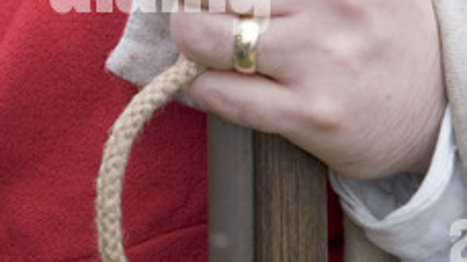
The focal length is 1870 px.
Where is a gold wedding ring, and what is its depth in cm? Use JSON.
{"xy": [246, 46], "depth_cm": 77.2}
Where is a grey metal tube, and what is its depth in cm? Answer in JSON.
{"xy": [230, 140], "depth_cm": 79.3}
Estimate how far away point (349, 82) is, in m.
0.790
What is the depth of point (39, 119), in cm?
88.3
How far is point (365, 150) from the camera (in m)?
0.809
